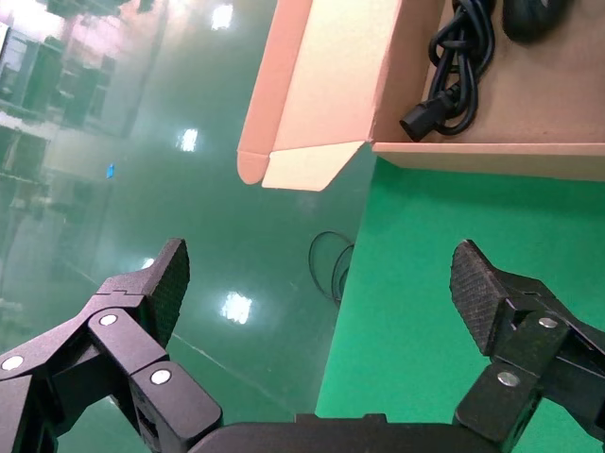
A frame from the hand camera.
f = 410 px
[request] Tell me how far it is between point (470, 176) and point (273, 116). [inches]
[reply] Roughly 10.4 in in a straight line.
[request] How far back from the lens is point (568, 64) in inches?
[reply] Roughly 11.7 in from the viewpoint.
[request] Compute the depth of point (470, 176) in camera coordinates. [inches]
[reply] 12.8 in or so.
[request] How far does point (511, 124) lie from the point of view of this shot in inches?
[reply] Looks like 12.4 in.
